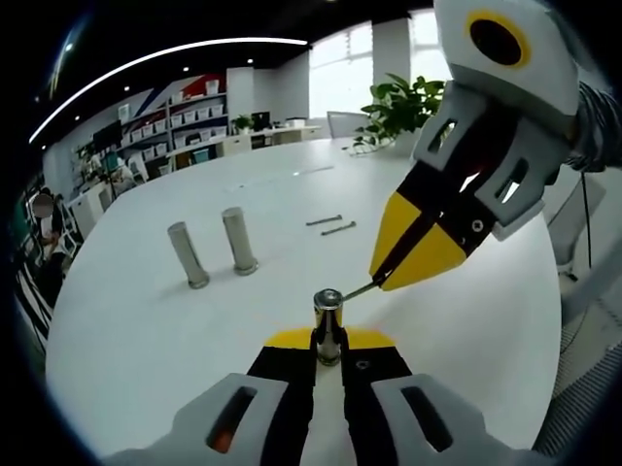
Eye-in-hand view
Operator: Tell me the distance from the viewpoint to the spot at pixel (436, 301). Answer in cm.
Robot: around 15.8 centimeters
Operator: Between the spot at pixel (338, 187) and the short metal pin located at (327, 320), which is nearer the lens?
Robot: the short metal pin located at (327, 320)
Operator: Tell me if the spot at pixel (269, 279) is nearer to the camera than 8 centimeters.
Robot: no
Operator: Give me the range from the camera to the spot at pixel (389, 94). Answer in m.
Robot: around 0.672 meters
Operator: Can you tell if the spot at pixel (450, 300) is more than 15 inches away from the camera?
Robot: no
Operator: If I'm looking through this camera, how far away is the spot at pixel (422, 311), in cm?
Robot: around 15.1 centimeters
